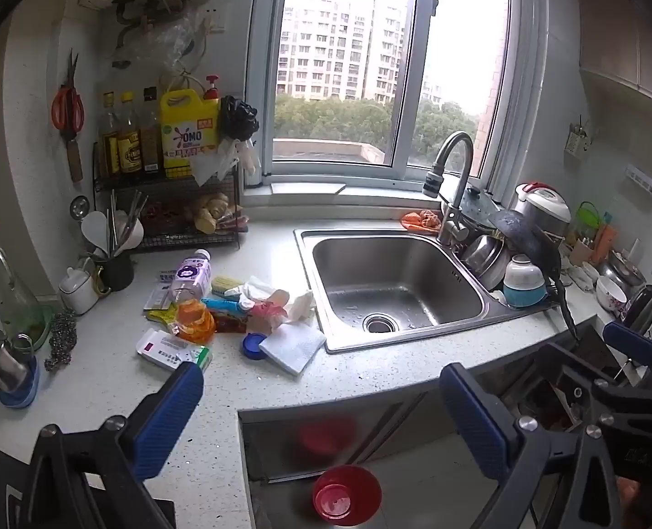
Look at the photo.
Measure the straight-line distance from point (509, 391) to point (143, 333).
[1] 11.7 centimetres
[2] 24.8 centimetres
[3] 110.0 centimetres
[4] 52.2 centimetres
[3] 110.0 centimetres

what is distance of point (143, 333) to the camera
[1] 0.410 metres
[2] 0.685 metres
[1] 0.410 metres

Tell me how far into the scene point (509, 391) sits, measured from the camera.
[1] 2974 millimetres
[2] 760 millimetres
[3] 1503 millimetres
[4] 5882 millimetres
[2] 760 millimetres

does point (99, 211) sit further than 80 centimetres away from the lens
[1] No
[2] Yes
[1] No

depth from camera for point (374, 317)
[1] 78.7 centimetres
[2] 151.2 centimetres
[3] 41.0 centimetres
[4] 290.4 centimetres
[1] 78.7 centimetres

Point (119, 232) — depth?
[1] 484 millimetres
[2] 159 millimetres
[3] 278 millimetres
[1] 484 millimetres

